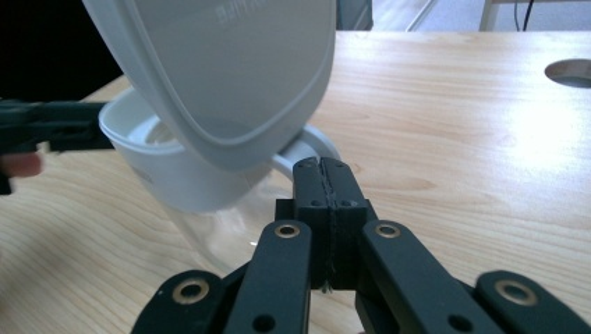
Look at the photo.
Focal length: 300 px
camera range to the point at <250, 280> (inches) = 2.2
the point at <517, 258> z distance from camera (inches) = 6.1
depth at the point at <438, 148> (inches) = 8.7
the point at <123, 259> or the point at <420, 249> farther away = point at <123, 259>
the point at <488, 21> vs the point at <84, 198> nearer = point at <84, 198>
